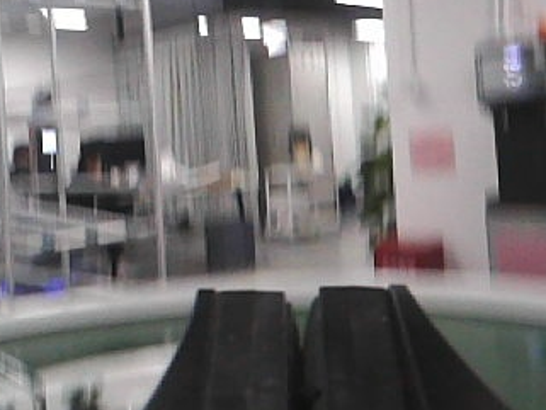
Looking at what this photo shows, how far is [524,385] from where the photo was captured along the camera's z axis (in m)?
1.051

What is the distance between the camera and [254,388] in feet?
0.305

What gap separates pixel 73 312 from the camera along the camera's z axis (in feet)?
5.348

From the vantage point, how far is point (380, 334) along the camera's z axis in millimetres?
102

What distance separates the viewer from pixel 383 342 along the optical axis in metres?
0.101

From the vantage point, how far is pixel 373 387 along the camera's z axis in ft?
0.307

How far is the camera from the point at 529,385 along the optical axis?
104.9 cm
